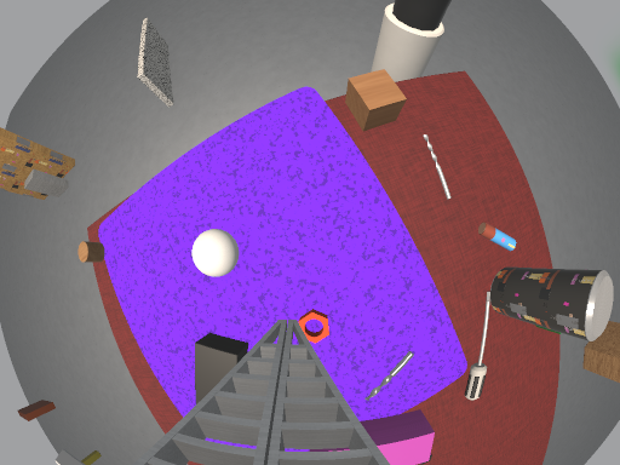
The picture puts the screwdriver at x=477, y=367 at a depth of 18.4 cm.
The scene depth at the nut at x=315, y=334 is 20.5 cm.
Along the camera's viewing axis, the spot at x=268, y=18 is 106.2 cm out.
